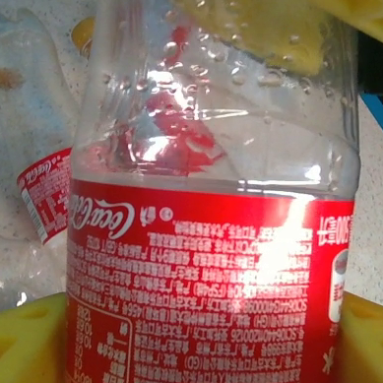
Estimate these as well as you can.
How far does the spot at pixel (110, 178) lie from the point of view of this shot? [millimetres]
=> ~64 mm
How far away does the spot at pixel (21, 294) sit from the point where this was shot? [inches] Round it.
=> ~10 in
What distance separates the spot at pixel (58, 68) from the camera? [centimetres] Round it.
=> ~32 cm
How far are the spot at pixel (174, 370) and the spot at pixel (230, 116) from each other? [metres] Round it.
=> ~0.04 m
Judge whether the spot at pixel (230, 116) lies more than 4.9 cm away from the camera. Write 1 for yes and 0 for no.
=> 1
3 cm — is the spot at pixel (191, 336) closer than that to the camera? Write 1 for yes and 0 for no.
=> 0
